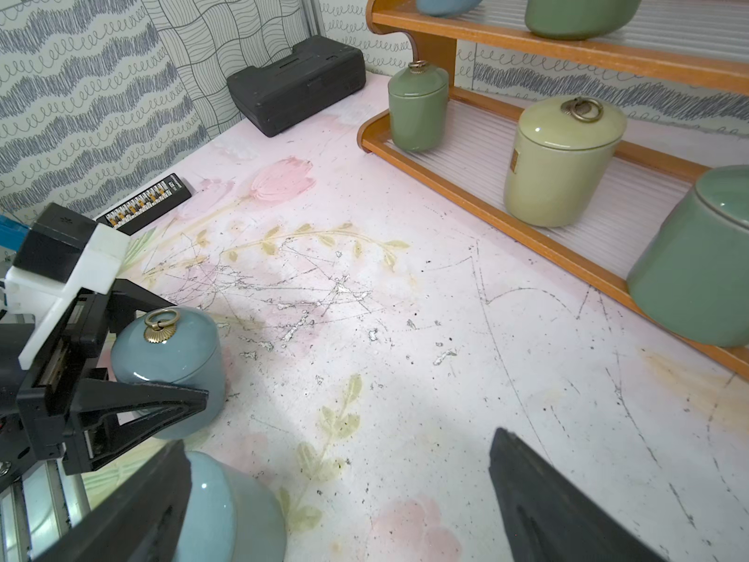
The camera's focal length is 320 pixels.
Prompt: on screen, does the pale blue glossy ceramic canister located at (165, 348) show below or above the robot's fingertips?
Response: above

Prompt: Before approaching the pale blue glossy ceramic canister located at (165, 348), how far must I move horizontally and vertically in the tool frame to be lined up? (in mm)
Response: left: 129 mm, down: 62 mm

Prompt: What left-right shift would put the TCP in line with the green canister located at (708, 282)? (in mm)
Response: right: 232 mm

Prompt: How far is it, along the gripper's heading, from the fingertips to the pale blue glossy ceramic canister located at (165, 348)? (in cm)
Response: 12.2 cm

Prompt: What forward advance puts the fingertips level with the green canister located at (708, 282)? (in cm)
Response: 11.4 cm

